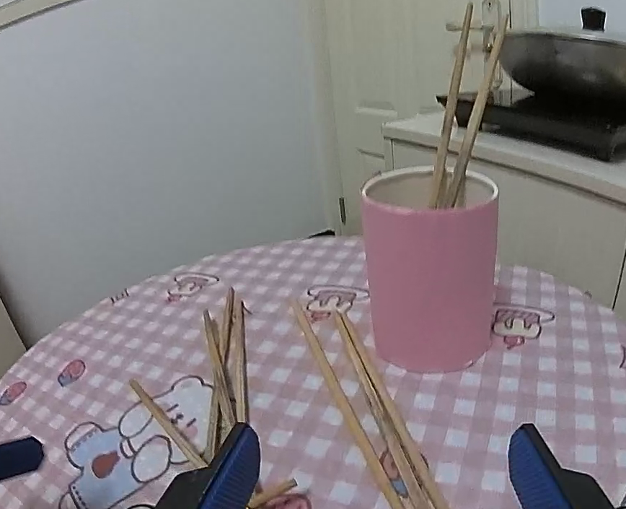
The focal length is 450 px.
camera depth of the spot at x=82, y=191: 4.6 feet
the spot at x=91, y=43 camera depth: 4.1 feet
the spot at x=133, y=53 camera distance: 4.4 feet
